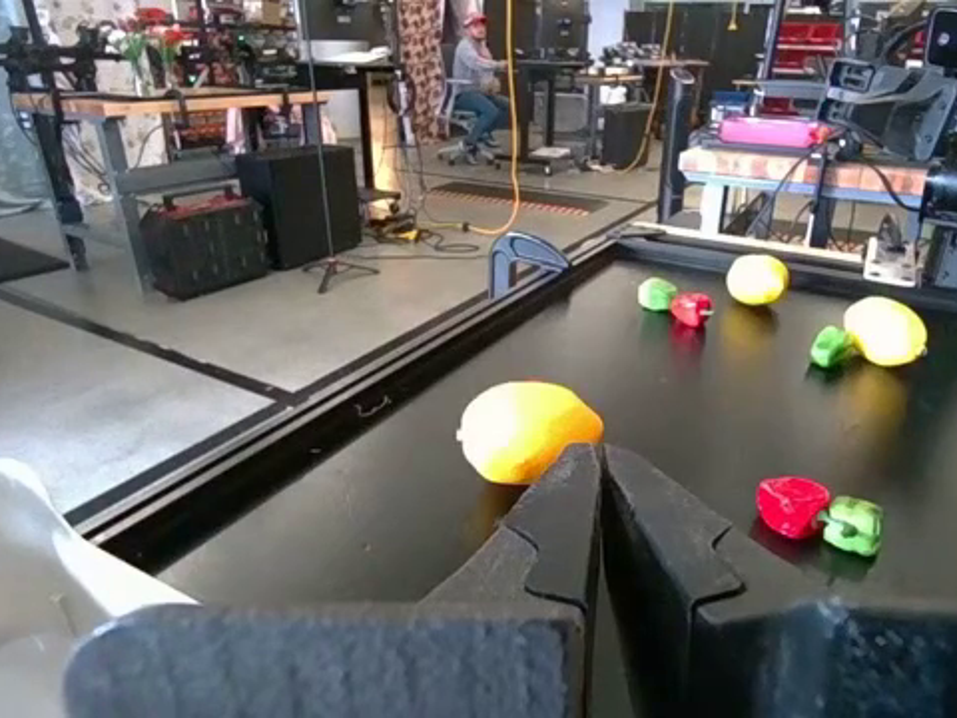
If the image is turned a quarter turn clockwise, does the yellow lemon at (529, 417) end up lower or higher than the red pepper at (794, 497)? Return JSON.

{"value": "higher"}

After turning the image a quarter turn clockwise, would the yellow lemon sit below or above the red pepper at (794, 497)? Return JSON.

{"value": "above"}

